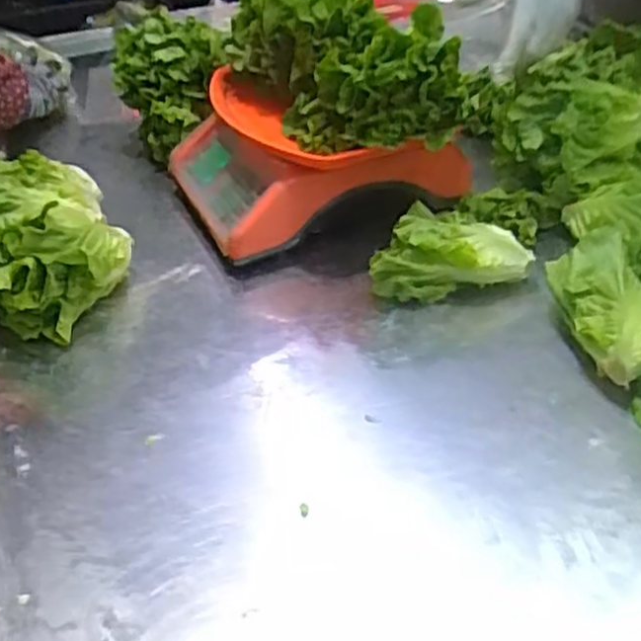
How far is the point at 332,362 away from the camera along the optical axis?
703 millimetres

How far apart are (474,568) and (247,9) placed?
626 mm

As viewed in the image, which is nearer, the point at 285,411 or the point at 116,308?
the point at 285,411

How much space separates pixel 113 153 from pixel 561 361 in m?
0.72

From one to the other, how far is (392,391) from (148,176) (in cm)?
53.8

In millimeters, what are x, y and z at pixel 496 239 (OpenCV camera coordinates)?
(173, -80, 764)

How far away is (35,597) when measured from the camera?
19.96 inches

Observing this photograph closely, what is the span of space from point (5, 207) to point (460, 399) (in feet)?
1.58

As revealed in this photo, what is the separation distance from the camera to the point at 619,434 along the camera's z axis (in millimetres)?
616

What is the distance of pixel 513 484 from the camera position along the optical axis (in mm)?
574

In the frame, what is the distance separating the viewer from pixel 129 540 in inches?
21.56

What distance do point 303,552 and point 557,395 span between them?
26.4 centimetres

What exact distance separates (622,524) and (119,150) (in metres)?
0.86

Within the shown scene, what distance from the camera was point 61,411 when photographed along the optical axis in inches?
25.84

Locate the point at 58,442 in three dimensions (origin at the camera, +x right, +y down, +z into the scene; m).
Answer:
(-0.216, 0.101, 0.625)

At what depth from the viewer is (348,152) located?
0.75m

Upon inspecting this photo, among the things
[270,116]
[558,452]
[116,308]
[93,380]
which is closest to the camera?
[558,452]

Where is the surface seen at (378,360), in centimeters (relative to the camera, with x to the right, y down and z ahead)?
(5.3, 3.7, 70.5)

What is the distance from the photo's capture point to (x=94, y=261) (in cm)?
75.1

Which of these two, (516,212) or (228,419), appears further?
(516,212)

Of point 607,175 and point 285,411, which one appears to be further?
point 607,175

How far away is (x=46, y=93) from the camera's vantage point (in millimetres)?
1156

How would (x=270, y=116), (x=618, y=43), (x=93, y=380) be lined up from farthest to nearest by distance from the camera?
(x=618, y=43) > (x=270, y=116) > (x=93, y=380)
